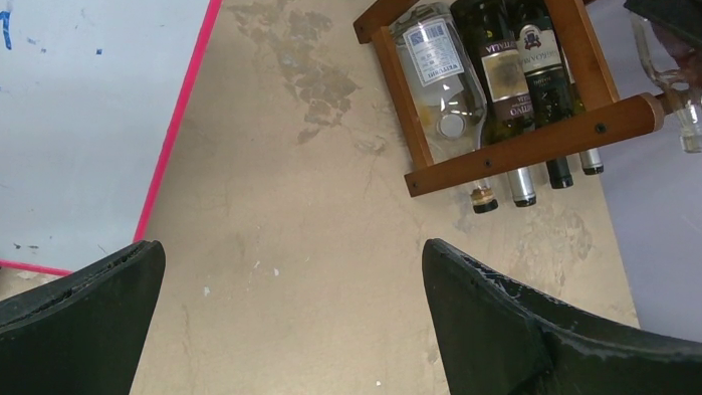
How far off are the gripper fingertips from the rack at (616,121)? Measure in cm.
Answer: 30.6 cm in a straight line.
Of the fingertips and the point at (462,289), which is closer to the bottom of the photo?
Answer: The point at (462,289) is nearer the bottom of the photo than the fingertips.
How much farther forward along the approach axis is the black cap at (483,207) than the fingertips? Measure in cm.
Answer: Roughly 23.9 cm.
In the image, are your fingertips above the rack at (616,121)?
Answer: No.
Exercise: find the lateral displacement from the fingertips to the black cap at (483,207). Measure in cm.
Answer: Just about 21.2 cm to the right.
